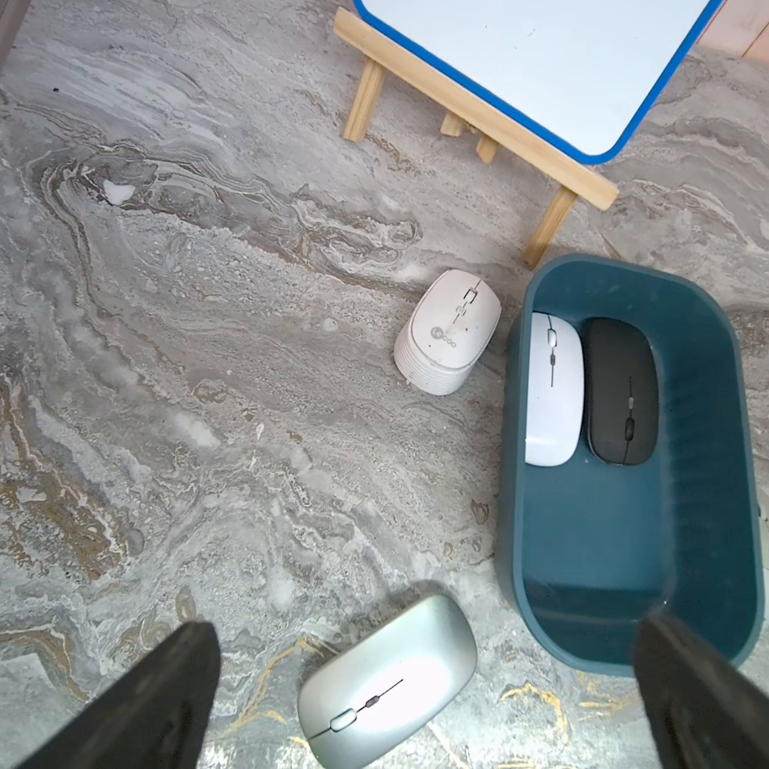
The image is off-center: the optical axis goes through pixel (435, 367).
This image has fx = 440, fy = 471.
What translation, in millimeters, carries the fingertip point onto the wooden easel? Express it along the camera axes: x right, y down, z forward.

(27, -217, 201)

